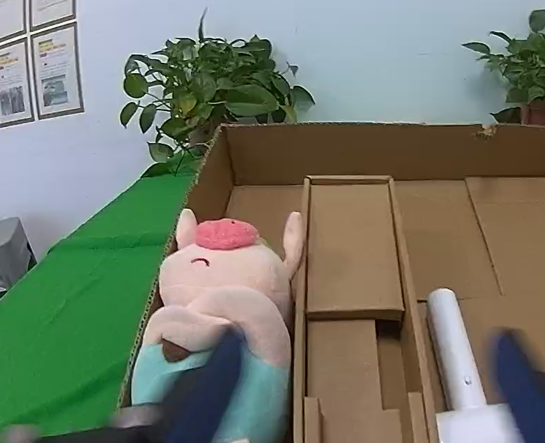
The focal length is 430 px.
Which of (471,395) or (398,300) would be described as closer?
(471,395)

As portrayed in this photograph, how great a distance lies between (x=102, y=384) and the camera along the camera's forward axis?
0.363 metres

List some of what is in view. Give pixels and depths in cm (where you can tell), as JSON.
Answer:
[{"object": "pink pig plush", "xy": [218, 327]}, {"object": "white hair dryer", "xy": [469, 404], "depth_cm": 23.5}, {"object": "cardboard insert", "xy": [357, 285], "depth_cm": 30.8}]

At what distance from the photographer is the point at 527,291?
1.086 feet

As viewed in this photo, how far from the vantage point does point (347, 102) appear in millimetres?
1215

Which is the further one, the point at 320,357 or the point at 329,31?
the point at 329,31

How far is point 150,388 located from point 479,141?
1.311 ft

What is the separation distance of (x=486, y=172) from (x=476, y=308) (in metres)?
0.188

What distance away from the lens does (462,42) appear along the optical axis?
107.6cm

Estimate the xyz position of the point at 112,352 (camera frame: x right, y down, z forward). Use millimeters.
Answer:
(-170, 131, 407)

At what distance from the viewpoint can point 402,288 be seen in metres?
0.300

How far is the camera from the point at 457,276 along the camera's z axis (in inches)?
14.19

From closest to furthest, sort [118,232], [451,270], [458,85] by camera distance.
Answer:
[451,270] < [118,232] < [458,85]

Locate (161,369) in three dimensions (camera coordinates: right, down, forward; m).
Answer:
(-0.067, 0.083, 0.232)

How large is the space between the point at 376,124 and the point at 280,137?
0.103m

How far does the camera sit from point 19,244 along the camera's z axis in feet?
4.413

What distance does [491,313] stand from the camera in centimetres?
32.4

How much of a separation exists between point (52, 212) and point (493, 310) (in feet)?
5.372
